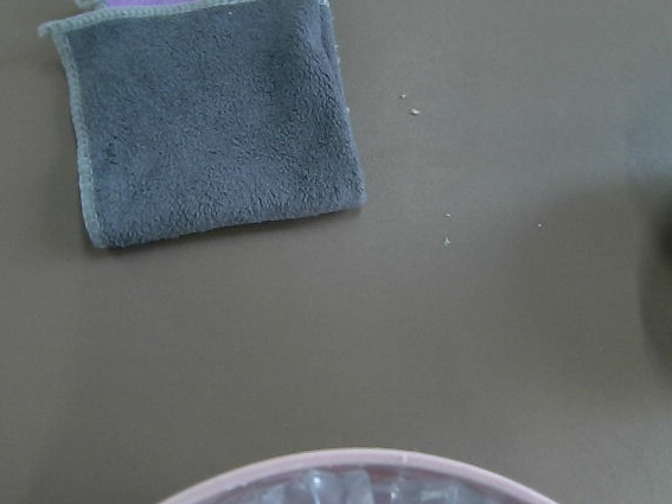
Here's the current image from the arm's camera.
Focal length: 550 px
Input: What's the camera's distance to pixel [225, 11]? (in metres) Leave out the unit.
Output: 0.27
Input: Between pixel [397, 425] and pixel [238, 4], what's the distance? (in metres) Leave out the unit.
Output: 0.21
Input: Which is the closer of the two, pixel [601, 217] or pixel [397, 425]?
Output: pixel [397, 425]
